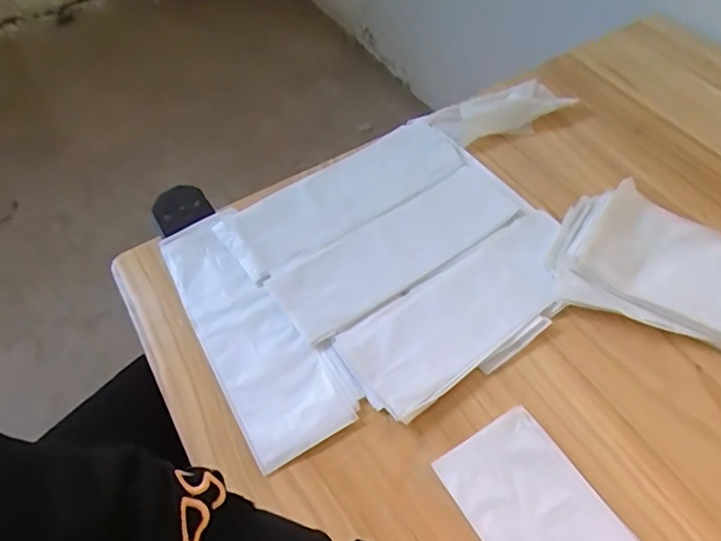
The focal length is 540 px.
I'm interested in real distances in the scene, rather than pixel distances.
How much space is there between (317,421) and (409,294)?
143mm

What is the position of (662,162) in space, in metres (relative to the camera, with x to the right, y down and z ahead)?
(0.331, -0.118, 0.599)

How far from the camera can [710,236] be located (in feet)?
1.62

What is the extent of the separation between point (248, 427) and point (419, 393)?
0.14 m

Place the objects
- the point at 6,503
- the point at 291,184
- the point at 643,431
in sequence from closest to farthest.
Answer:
the point at 6,503 < the point at 643,431 < the point at 291,184

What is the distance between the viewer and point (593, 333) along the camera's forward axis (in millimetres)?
471

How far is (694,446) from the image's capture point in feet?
1.37

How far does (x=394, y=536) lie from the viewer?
38.6 cm

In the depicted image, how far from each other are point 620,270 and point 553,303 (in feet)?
0.21

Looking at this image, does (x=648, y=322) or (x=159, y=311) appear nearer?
(x=648, y=322)

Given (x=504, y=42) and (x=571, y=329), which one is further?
(x=504, y=42)

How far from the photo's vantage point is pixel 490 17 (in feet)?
4.20

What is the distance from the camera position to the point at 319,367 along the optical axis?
0.46m

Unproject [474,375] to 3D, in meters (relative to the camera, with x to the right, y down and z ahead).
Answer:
(0.095, 0.088, 0.454)

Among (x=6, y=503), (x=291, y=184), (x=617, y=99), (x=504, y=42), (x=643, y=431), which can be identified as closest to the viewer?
(x=6, y=503)

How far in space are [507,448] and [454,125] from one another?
0.37 m

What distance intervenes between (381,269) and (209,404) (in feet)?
0.64

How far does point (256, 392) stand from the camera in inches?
17.79

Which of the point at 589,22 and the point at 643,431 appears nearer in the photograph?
the point at 643,431

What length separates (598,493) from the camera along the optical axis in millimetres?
403

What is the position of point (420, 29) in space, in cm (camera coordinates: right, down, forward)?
(15.2, -61.4, 138.6)

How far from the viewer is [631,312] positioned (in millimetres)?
466

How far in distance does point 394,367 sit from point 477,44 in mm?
1155
